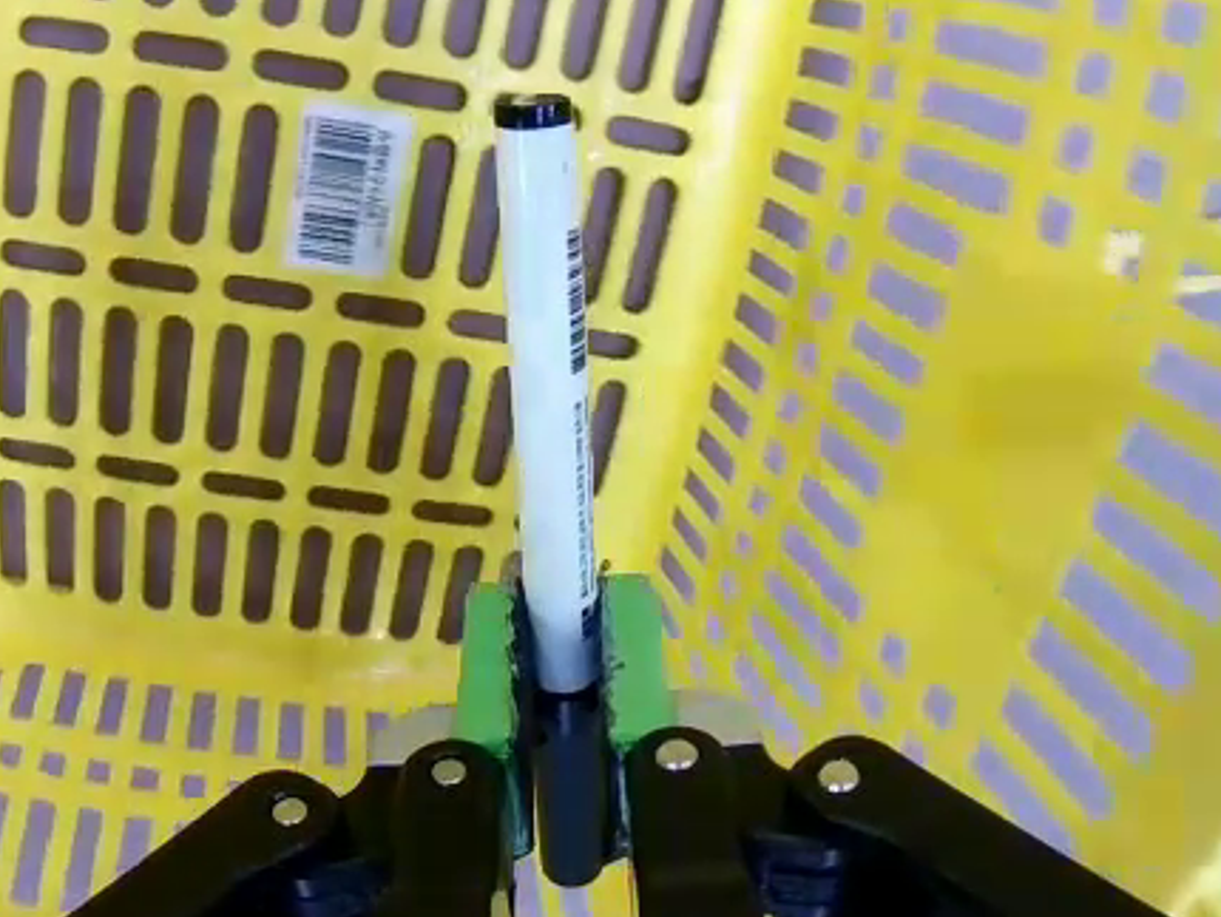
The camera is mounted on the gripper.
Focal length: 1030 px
Edge to edge, the barcode sticker spans 2.4 centimeters.
Measured in 3D, the distance from the barcode sticker at (x=350, y=185) to the short marker at (x=549, y=361) is 12.3 centimeters.
Looking at the barcode sticker and the short marker, what sits nearer the lens is the short marker.
Measured end to end, the barcode sticker is approximately 3.9 centimeters.
